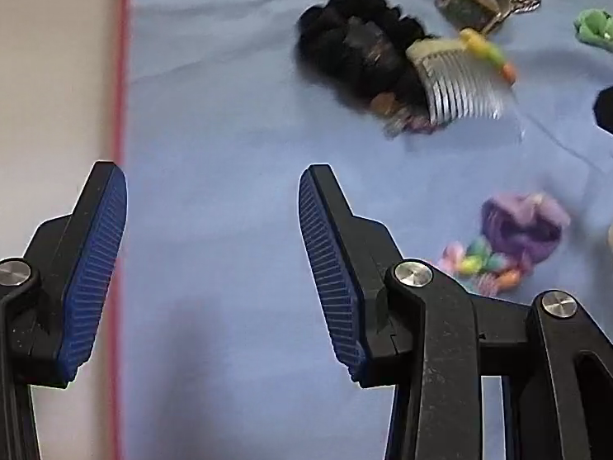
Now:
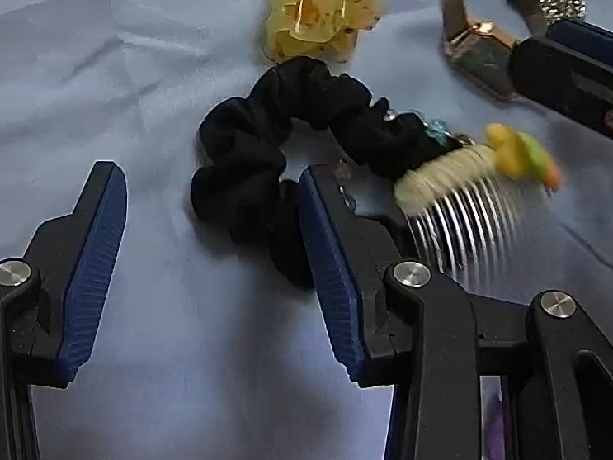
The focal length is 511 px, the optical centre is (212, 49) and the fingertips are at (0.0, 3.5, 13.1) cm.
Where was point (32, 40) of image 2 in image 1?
out of view
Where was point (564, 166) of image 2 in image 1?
[517, 68]
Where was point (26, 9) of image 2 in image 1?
out of view
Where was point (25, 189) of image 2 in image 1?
[207, 37]
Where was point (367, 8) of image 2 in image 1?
out of view
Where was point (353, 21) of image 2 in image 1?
out of view
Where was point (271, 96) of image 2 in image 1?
[339, 3]
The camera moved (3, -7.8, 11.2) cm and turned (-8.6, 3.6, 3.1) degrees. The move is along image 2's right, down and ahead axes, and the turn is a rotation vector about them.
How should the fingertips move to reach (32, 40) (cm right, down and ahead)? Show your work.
Same point in image 1: out of view, so can't triangulate
Estimated depth ~ 14.4 cm
Right of the camera ~ -5.3 cm
Down from the camera ~ -0.2 cm
From the fingertips = (right, down, depth) - fingertips = (-5.3, -0.2, 14.4) - (0.0, 3.5, 13.1) = (-5.3, -3.7, 1.3) cm
Between the fingers? no
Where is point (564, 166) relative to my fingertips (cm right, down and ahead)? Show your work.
Same point in image 1: (517, 68)
Lens distortion: too large to triangulate
Estimated depth ~ 16.3 cm
Right of the camera ~ 14.0 cm
Down from the camera ~ 4.6 cm
From the fingertips = (right, down, depth) - fingertips = (14.0, 4.6, 16.3) - (0.0, 3.5, 13.1) = (14.0, 1.1, 3.2) cm
Between the fingers? no
